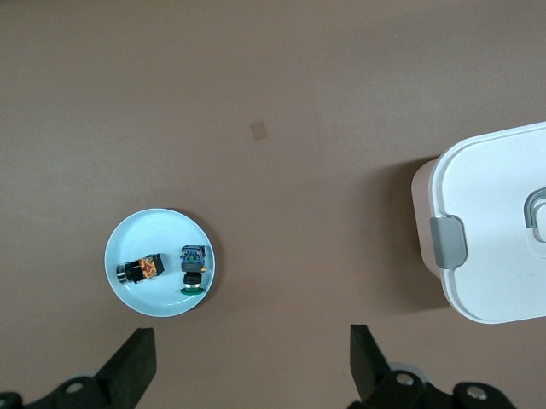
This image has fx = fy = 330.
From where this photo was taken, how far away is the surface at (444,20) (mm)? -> Roughly 521 mm from the viewpoint.
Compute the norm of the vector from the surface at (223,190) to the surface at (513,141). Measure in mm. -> roughly 406 mm
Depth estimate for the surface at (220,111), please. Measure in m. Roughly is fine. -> Its depth is about 0.54 m.
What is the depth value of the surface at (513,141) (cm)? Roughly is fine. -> Maybe 38 cm.
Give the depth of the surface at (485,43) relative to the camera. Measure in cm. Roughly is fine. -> I'd say 52 cm.
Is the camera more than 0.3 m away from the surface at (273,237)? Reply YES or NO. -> YES
